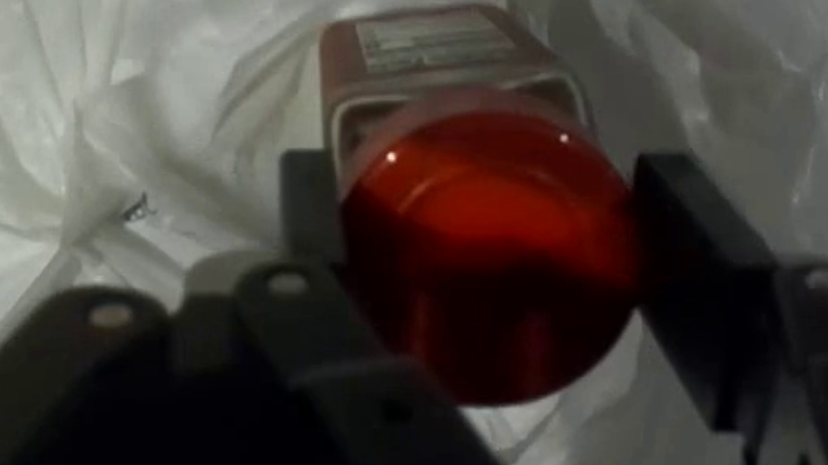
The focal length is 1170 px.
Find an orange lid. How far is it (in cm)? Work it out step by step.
Pixel: (488, 220)
Edges: (392, 116), (587, 368)
Apparent size = √((587 - 392)² + (368 - 116)²) = 319 px
Physical size ≈ 4.4 cm
Distance = focal length · physical size / apparent size = 1170 · 4.4 / 319 = 16.1 cm
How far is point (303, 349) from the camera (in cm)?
11.2
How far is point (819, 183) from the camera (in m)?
0.21
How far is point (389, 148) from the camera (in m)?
0.16
